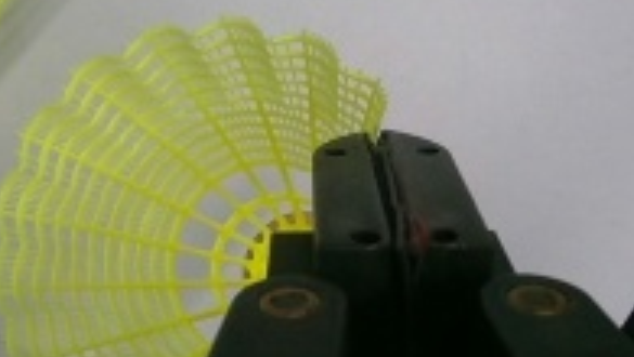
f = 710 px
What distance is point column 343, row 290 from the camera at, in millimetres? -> 87 millimetres or so.
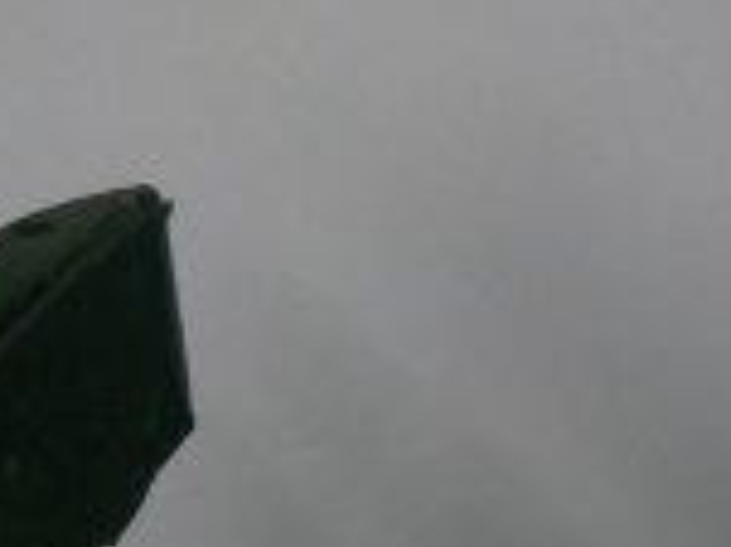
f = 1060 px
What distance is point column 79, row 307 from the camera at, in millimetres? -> 79 millimetres or so.
